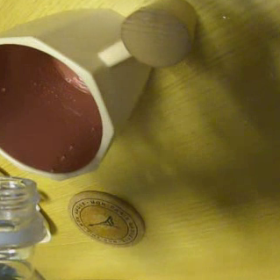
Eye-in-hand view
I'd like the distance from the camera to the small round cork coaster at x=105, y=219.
roughly 0.295 meters
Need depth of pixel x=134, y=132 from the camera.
roughly 0.222 meters
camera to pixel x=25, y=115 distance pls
roughly 0.160 meters
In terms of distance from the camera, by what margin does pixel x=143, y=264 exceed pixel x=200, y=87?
roughly 0.156 meters
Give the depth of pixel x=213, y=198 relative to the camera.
roughly 0.237 meters
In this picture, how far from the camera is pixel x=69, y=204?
roughly 0.307 meters
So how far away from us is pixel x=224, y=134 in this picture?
roughly 0.200 meters
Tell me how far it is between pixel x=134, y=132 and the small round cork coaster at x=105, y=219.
roughly 0.128 meters
